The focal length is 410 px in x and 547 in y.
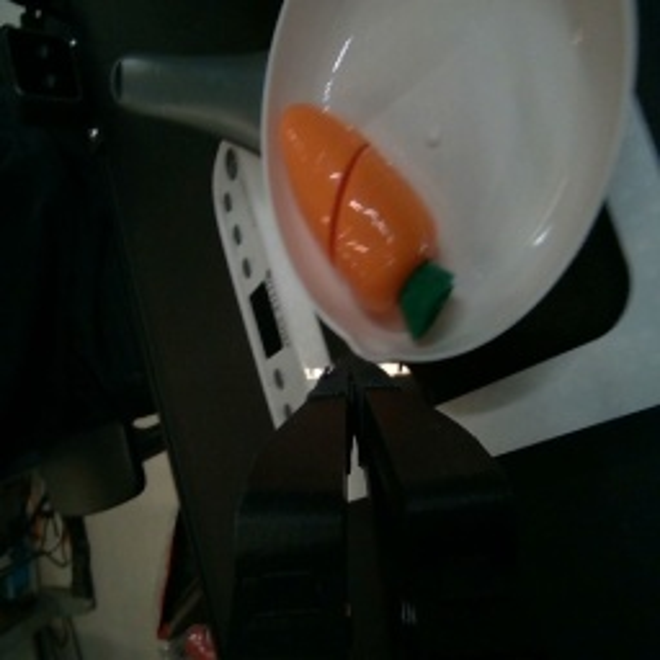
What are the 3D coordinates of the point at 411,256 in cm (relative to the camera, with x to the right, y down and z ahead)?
(2.7, -1.9, 13.6)

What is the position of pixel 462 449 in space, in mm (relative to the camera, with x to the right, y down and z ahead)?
(27, 18, 83)

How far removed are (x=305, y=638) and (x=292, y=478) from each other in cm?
2.1

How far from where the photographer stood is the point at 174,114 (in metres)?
0.18

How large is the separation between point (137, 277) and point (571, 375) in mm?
289

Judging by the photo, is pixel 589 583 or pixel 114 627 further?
pixel 114 627

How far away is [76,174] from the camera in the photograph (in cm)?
51.3

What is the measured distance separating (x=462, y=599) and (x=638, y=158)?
0.12 metres

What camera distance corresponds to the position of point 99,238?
0.52m

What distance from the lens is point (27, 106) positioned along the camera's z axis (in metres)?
0.31

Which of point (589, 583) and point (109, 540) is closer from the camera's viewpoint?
point (589, 583)

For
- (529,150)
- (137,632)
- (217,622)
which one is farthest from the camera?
(137,632)

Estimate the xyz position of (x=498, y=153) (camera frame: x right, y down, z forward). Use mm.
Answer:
(58, -46, 138)

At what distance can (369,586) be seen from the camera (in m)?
0.20

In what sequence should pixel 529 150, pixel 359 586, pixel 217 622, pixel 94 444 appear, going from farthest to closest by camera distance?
pixel 94 444 > pixel 217 622 > pixel 359 586 > pixel 529 150

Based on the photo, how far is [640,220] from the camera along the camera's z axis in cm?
12.4

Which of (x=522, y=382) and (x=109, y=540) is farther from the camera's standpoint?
(x=109, y=540)

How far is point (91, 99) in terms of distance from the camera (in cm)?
33.4

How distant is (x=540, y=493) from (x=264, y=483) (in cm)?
11.8

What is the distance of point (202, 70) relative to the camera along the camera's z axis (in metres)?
0.18

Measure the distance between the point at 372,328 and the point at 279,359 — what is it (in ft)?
0.25

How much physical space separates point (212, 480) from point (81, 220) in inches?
15.48

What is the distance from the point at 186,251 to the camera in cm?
27.0
